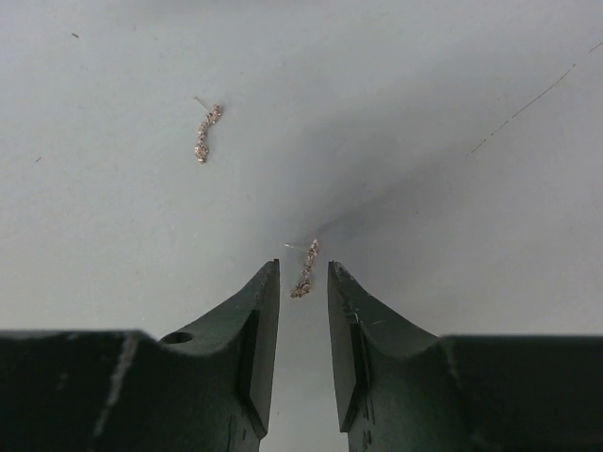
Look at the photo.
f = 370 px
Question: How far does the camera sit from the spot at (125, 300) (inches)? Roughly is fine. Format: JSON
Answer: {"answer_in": 6}

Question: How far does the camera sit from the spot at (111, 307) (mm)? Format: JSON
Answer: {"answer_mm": 163}

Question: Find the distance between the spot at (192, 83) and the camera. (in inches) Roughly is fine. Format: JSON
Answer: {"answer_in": 6}

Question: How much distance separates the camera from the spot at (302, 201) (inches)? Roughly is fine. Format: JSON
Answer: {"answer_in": 7}

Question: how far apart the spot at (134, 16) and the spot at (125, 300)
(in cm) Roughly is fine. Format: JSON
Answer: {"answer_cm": 13}

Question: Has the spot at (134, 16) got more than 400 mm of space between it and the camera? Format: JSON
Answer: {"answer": false}

